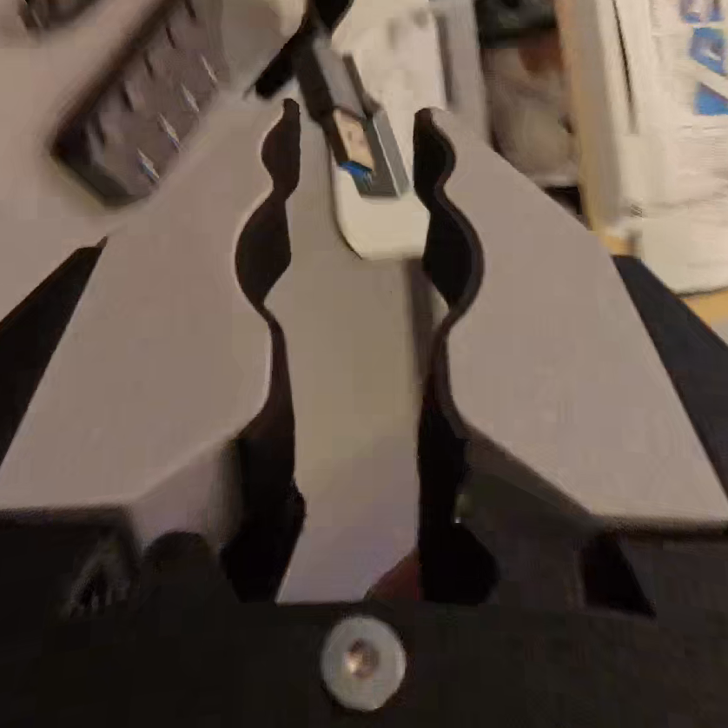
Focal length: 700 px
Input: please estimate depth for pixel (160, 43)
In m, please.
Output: approximately 0.301 m
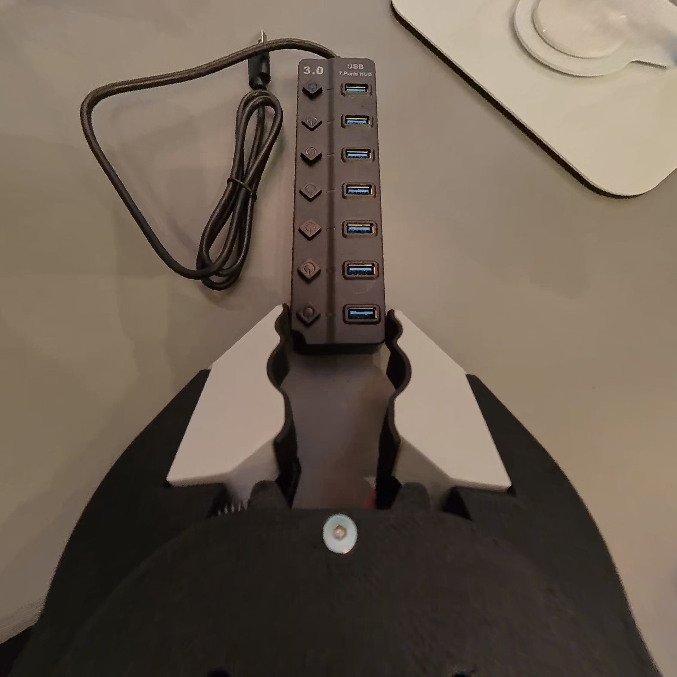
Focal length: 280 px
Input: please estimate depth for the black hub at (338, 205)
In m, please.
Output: approximately 0.146 m
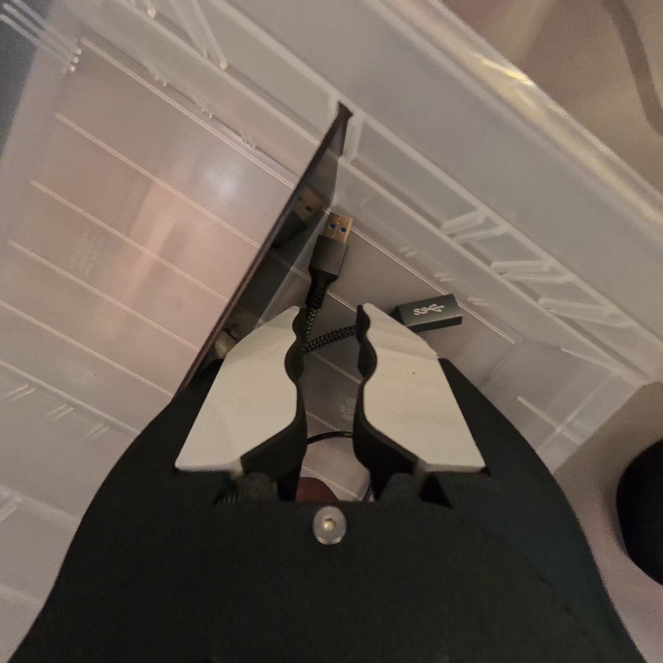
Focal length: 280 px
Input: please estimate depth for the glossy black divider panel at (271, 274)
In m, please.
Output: approximately 0.146 m
